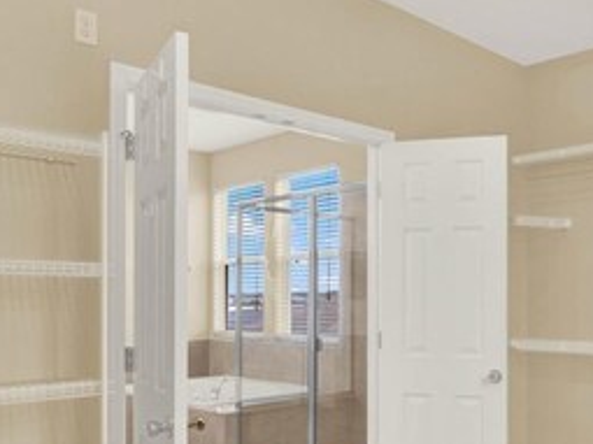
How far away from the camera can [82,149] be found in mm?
2589

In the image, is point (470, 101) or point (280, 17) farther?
point (470, 101)

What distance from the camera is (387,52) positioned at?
12.1ft

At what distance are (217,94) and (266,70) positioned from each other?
31 cm

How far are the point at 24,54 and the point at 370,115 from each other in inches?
61.7

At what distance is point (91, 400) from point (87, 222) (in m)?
0.64

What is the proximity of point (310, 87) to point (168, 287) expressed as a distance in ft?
4.83

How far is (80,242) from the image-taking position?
8.77ft

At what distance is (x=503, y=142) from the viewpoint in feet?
11.2

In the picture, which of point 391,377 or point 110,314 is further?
point 391,377

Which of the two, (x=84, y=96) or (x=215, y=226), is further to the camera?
(x=215, y=226)

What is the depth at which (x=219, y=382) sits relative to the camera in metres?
6.00

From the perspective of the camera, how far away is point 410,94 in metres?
3.78

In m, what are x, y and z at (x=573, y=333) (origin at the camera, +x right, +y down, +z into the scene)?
(1.69, 0.68, 3.95)

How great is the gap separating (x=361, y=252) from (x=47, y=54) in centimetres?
225

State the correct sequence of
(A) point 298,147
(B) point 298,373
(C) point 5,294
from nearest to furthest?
(C) point 5,294, (B) point 298,373, (A) point 298,147

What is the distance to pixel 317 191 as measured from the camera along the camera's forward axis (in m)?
4.80

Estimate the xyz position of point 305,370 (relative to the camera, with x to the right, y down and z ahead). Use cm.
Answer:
(8, 101, 470)

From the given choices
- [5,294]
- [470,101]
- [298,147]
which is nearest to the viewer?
[5,294]

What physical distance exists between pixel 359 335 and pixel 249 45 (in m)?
1.98

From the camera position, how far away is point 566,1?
11.3 ft

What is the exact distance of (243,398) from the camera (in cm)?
494

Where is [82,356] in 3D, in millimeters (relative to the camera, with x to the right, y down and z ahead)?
(-725, 490, 2636)
